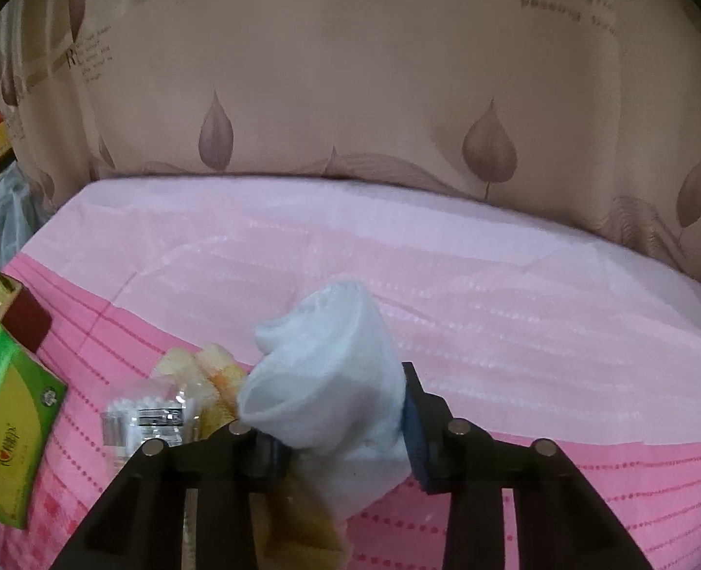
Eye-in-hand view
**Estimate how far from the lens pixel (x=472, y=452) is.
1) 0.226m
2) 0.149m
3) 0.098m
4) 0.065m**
4) 0.065m

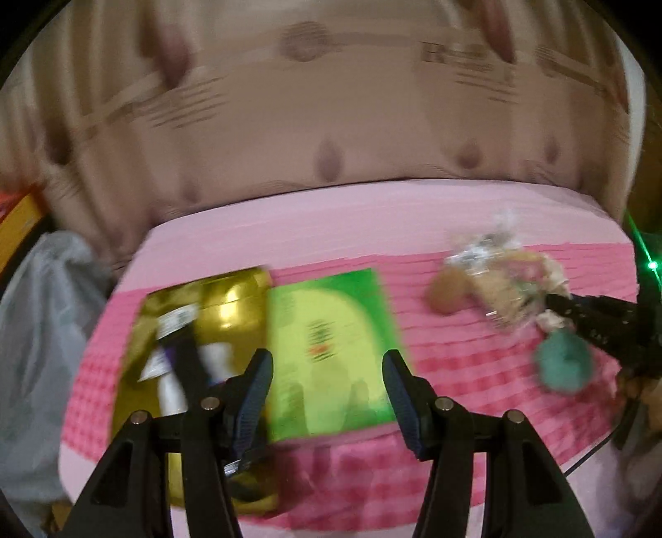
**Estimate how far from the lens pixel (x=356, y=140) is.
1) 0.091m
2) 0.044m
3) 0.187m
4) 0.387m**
4) 0.387m

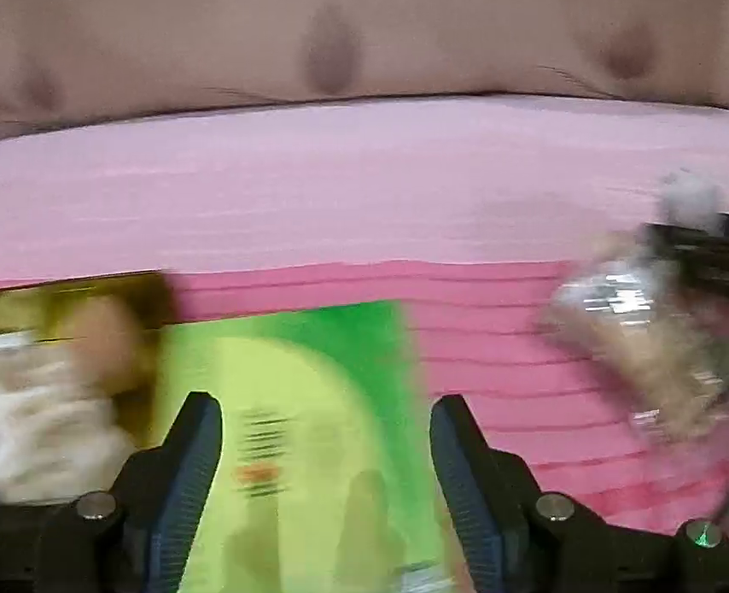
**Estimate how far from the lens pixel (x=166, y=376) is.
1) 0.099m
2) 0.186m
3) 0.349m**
2) 0.186m

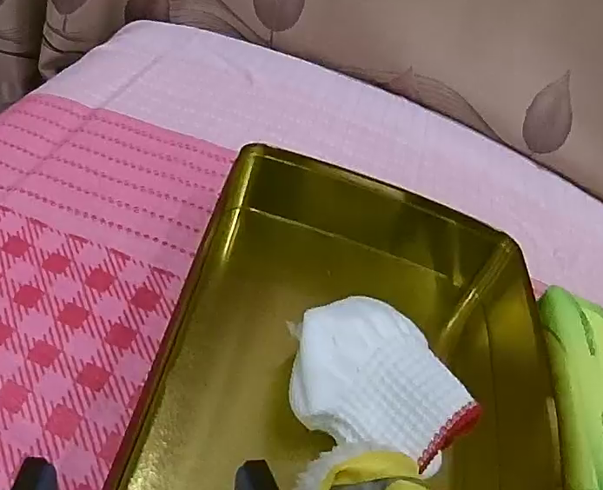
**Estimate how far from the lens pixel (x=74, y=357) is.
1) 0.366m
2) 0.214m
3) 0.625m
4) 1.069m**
2) 0.214m

